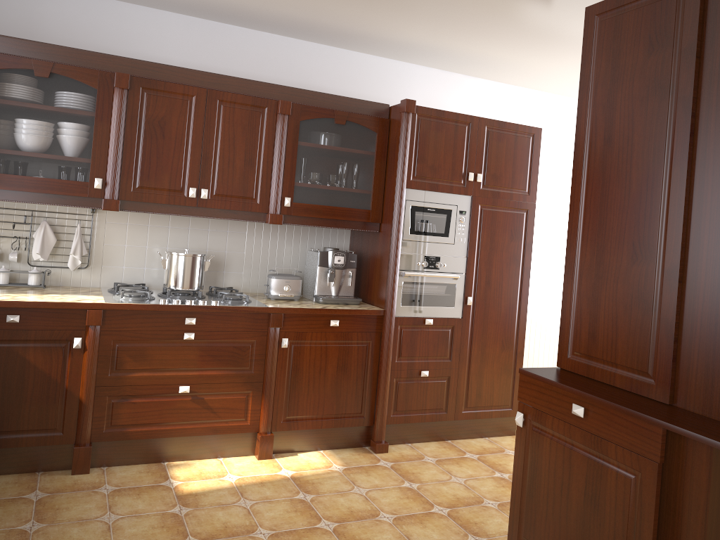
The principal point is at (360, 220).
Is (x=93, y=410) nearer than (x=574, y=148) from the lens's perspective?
No

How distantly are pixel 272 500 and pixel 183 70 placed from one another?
2.17 metres

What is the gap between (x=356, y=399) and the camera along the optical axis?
3571 millimetres

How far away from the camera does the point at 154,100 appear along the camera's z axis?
10.5 feet

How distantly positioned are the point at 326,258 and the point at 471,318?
99 centimetres

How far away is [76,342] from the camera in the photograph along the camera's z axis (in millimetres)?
2930

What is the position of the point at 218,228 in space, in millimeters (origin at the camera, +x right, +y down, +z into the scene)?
(-866, 52, 3797)

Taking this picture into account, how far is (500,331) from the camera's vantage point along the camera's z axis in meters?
3.99

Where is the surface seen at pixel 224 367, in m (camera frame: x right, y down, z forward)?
(-0.71, 0.77, 3.25)

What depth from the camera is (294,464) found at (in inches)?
129

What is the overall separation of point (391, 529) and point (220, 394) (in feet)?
3.70

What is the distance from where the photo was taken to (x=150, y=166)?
10.5 ft

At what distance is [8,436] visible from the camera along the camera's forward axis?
2.85m

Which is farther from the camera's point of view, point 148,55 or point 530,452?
point 148,55

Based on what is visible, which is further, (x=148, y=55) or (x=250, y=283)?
(x=250, y=283)

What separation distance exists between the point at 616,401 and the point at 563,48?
241 centimetres

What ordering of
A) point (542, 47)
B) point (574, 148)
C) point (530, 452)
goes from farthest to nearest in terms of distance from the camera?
point (542, 47), point (574, 148), point (530, 452)

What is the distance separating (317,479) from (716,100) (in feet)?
7.97

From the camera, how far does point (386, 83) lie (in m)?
4.25

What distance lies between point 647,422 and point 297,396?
6.66 ft

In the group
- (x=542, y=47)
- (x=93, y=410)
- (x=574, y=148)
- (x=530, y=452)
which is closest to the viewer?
(x=530, y=452)

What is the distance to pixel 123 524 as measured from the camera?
98.5 inches

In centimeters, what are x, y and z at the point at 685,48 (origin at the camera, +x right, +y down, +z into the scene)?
(105, -55, 199)
